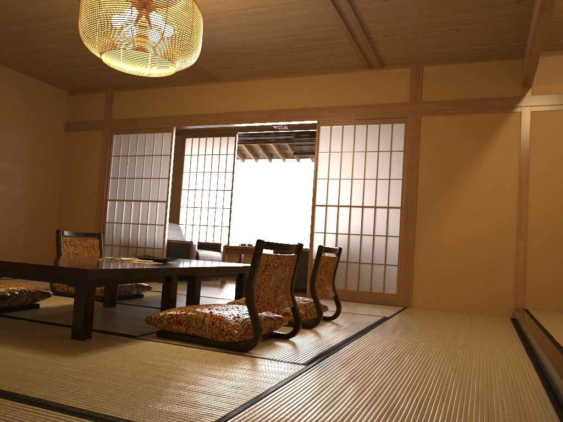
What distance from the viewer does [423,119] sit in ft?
16.3

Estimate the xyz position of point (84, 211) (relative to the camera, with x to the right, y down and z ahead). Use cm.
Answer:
(-266, -13, 657)

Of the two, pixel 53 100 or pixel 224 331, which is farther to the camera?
pixel 53 100

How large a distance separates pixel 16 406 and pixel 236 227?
42.7ft

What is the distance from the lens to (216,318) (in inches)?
95.9

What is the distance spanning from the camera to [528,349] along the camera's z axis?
2.91 meters

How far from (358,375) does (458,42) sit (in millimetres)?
3604

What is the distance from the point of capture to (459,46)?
180 inches

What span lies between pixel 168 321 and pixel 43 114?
16.7ft

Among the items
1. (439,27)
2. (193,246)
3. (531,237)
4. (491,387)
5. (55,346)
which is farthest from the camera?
(193,246)

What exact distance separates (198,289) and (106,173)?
3.75 m

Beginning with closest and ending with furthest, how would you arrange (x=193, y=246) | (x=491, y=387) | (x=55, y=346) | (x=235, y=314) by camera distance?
1. (x=491, y=387)
2. (x=55, y=346)
3. (x=235, y=314)
4. (x=193, y=246)

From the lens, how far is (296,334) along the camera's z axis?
2710 millimetres

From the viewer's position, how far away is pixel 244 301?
131 inches

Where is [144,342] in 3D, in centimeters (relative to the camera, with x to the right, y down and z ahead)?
(-68, 60, 241)

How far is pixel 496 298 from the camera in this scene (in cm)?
457

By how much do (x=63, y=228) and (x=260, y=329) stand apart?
526cm

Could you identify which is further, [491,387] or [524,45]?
[524,45]

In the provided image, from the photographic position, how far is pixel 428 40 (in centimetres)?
448

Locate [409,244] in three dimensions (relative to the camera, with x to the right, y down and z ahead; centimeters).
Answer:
(129, 24, 490)

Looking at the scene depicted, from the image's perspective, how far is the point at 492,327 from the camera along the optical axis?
376cm

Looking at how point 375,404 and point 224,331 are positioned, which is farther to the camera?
point 224,331

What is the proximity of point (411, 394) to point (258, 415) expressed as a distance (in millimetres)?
640
